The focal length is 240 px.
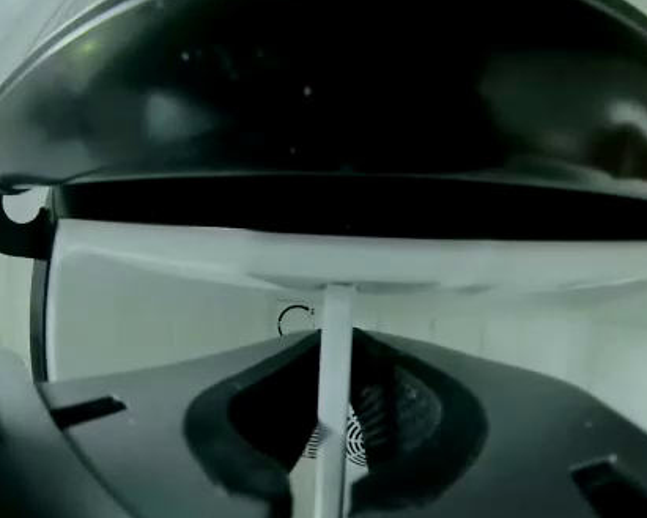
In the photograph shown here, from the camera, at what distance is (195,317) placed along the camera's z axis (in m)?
0.289

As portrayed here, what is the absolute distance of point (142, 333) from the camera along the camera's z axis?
0.299 m

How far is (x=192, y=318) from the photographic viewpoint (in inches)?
11.39

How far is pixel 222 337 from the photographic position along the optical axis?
0.923ft

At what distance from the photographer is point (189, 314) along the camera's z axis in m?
0.290

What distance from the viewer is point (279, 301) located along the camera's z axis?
0.275 metres

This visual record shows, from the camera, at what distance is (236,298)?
11.06 inches
